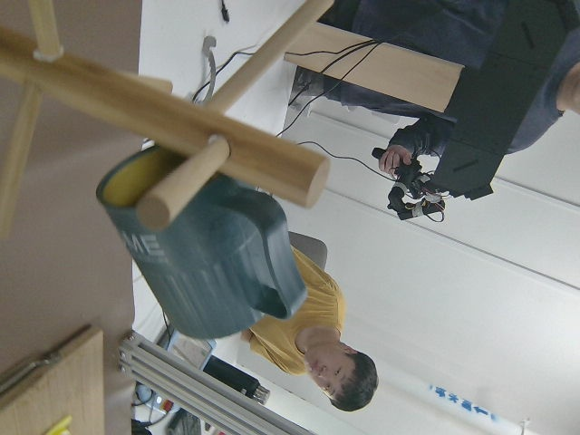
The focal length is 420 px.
The range from the camera to the surface at x=94, y=265 is 0.52 m.
The surface at x=546, y=262 is at a depth of 2.21 m.
The actual distance between the surface at x=466, y=286 and the surface at x=546, y=262 is close to 0.43 m.
The range from the camera to the surface at x=516, y=246 is 2.24 m.
The surface at x=466, y=286 sits 2.44 m from the camera.
Measured point to point, the surface at x=185, y=16 and the surface at x=128, y=331 are 0.49 m apart.
Taking depth into account, the surface at x=94, y=265 and the surface at x=92, y=410 are 0.24 m apart.
Seen from the camera, the surface at x=185, y=16 lies at a depth of 0.64 m.
